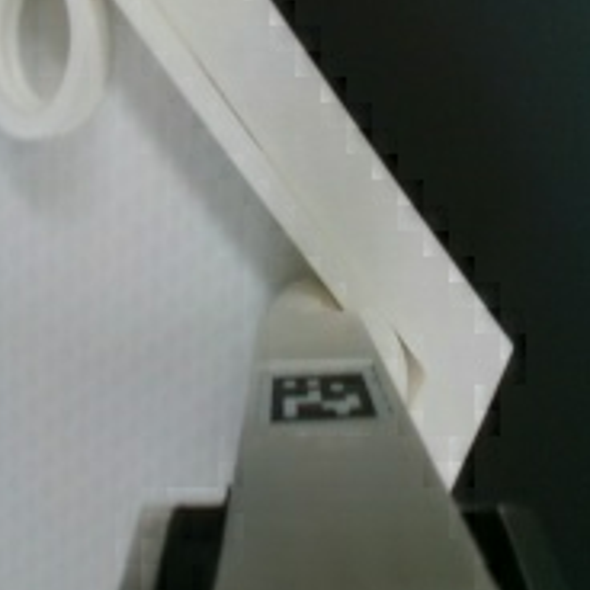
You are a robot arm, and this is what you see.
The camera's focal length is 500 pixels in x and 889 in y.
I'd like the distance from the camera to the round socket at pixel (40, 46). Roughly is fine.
165 millimeters
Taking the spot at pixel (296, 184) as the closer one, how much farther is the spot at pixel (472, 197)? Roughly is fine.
33 millimeters
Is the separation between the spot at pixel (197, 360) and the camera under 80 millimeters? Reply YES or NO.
NO
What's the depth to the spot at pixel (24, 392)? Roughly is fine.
180 millimeters
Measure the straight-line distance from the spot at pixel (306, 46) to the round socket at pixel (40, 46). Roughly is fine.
87 millimeters
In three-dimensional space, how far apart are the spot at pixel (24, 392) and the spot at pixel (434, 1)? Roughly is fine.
163 millimeters
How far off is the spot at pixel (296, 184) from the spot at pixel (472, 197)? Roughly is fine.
72 millimeters
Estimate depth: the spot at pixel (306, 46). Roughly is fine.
174 millimeters
